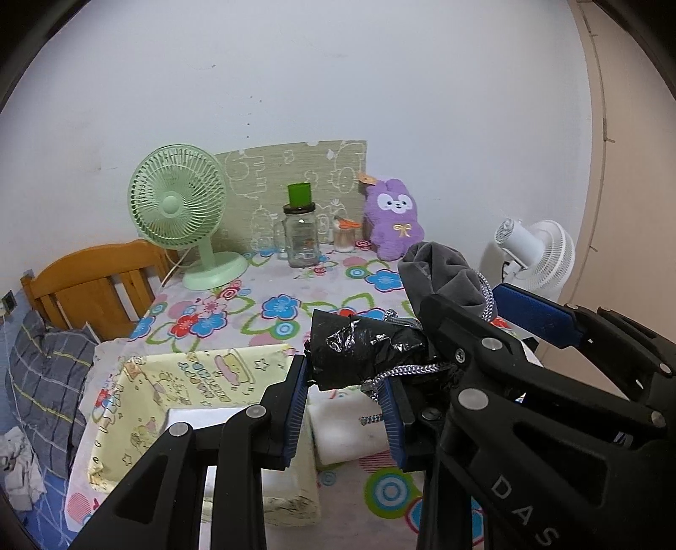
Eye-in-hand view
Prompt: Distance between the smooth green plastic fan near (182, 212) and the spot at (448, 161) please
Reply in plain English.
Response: Measured in 3D, the distance from the smooth green plastic fan near (182, 212) to the spot at (448, 161) is 0.699 meters.

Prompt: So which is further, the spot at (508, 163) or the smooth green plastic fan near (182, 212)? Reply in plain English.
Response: Of the spot at (508, 163) and the smooth green plastic fan near (182, 212), the one with the larger depth is the spot at (508, 163).

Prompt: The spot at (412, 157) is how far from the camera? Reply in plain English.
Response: The camera is separated from the spot at (412, 157) by 0.627 meters.

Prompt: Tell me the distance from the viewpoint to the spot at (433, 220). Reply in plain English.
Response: Judging by eye, the spot at (433, 220) is 0.738 meters from the camera.

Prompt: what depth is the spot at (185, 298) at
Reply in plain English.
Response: The range from the camera to the spot at (185, 298) is 0.501 meters.

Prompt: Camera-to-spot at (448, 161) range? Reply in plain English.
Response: Relative to the camera, the spot at (448, 161) sits at a depth of 0.644 meters.

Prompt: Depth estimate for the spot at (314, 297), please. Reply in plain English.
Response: Along the camera's viewing axis, the spot at (314, 297) is 0.487 meters out.

